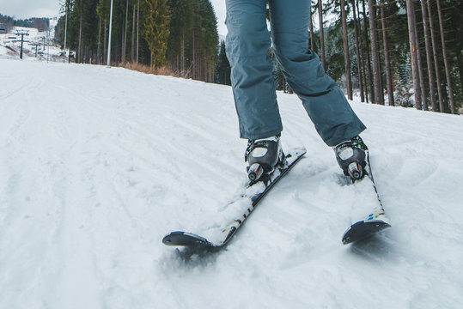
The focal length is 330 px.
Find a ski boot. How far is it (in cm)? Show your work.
Pixel: (263, 157)
Edges: (249, 179), (276, 136)
Apparent span = sqrt((276 - 249)^2 + (179 - 136)^2) = 51 px
Actual span: about 28.5 cm
Depth = focal length * actual span / apparent span = 330 * 28.5 / 51 = 184.4 cm
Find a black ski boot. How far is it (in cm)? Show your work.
Pixel: (352, 158)
Edges: (349, 140), (356, 179)
Apparent span = sqrt((356 - 349)^2 + (179 - 140)^2) = 40 px
Actual span: about 22.0 cm
Depth = focal length * actual span / apparent span = 330 * 22.0 / 40 = 181.5 cm
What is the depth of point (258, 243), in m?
1.421
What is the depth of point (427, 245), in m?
1.337
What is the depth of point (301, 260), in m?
1.303
